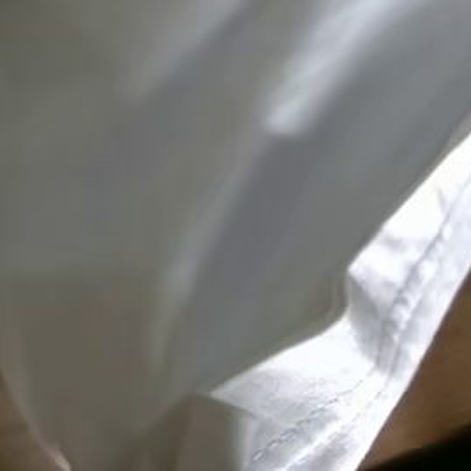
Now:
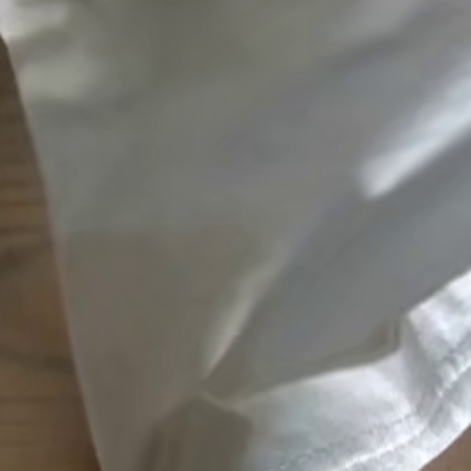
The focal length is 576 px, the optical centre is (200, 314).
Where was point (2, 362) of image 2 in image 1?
out of view
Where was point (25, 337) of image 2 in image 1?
out of view
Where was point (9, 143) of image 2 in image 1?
out of view
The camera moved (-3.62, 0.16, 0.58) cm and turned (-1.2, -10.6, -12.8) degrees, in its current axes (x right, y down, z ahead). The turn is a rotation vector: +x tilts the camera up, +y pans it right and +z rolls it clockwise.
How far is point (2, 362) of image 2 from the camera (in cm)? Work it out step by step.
Match in image 1: out of view, so can't triangulate
Depth by eye ~ 23.2 cm
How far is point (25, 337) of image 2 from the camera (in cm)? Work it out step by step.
Match in image 1: out of view, so can't triangulate
Depth by eye ~ 22.5 cm
